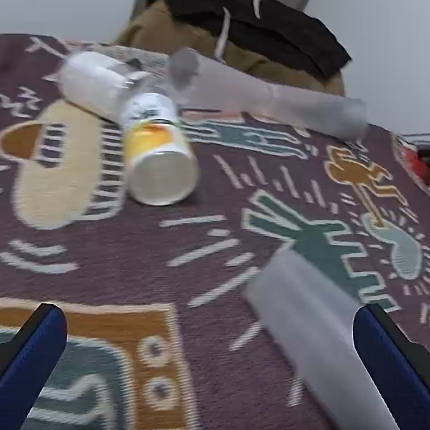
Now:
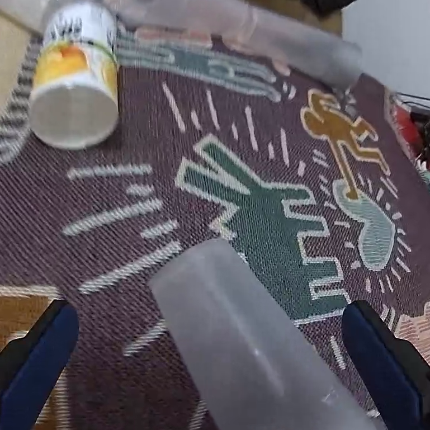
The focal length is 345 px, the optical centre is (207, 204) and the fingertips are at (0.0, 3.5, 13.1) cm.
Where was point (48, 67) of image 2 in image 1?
[140, 141]
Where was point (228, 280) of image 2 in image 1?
[310, 281]
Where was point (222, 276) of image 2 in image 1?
[305, 278]
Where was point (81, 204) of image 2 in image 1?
[177, 245]
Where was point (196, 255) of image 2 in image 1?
[281, 264]
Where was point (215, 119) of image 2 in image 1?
[261, 177]
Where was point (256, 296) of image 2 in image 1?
[334, 292]
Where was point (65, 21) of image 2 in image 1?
[141, 106]
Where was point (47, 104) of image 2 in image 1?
[143, 170]
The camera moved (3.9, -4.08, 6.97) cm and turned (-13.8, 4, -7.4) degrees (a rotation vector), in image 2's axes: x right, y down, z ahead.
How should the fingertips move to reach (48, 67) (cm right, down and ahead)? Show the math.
In image 1: (140, 141)
Lens distortion: too large to triangulate
Depth by eye ≈ 19.5 cm
Right of the camera ≈ -10.4 cm
Down from the camera ≈ -9.0 cm
From the fingertips = (right, down, depth) - fingertips = (-10.4, -9.0, 19.5) - (0.0, 3.5, 13.1) = (-10.4, -12.5, 6.4) cm
Between the fingers? no
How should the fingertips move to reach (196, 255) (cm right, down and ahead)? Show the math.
In image 1: (281, 264)
Lens distortion: small
Without the rotation = (281, 264) rotated by (13.8, -4, 7.4) degrees = (252, 187)
Parallax in y = 187 - 255 = -68 px
Pixels from centre = 187 - 204 = -17 px
Depth = (focal length × move down - pixels from centre × move ahead) / parallax = (345 × (-4.08) - (-17) × 6.97) / (-68) = (-1407.6 - (-118.49)) / (-68) = -1289.11 / (-68) = 19.0 cm
Right of the camera = (x - centre x) × depth / focal length = (196 - 207) × 19.0 / 345 = -0.6 cm
Down from the camera = (y - centre y) × depth / focal length = (255 - 204) × 19.0 / 345 = 2.8 cm
From the fingertips = (right, down, depth) - fingertips = (-0.6, 2.8, 19.0) - (0.0, 3.5, 13.1) = (-0.6, -0.7, 5.9) cm
Between the fingers? no
